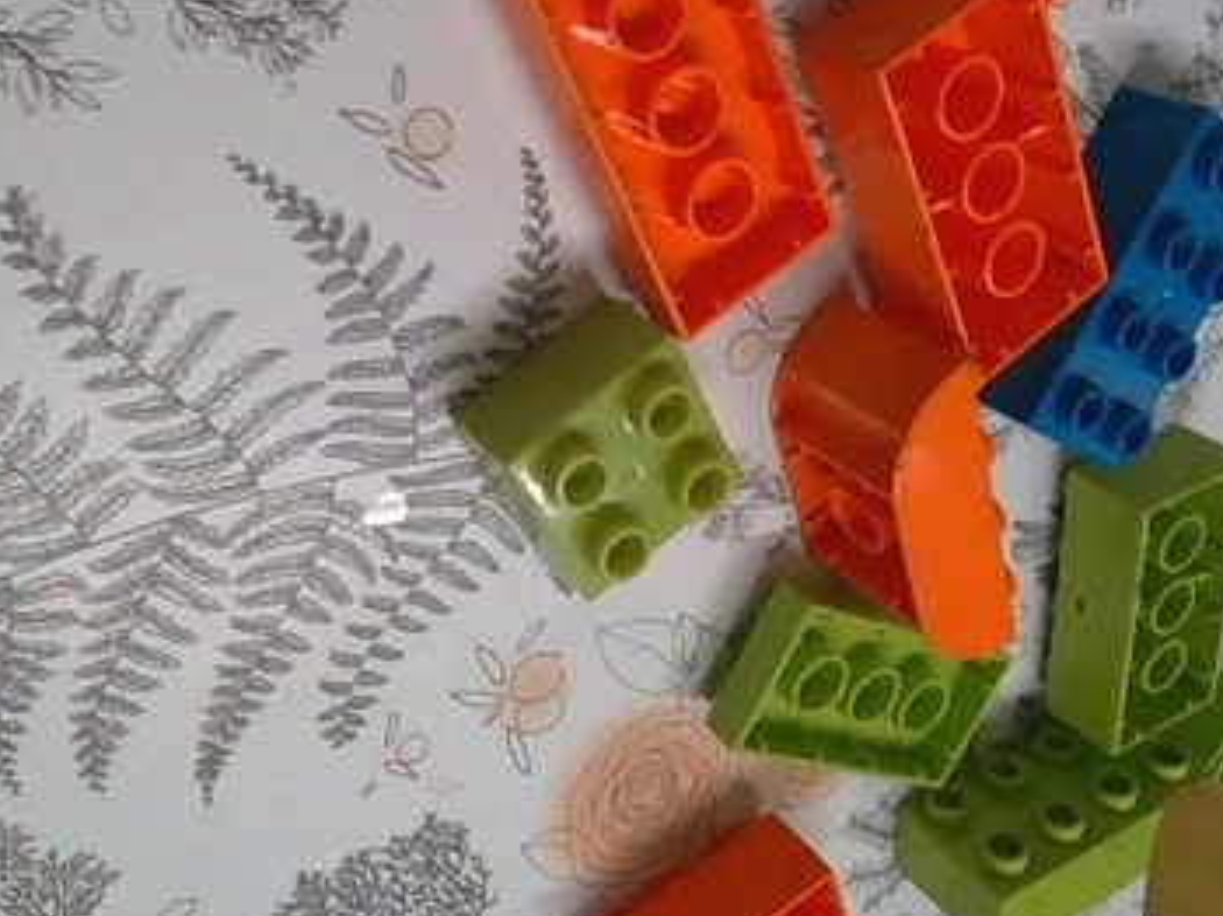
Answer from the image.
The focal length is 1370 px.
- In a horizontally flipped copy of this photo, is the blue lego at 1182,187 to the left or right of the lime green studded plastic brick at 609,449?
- left
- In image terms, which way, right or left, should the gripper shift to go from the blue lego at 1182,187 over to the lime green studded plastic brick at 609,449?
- left
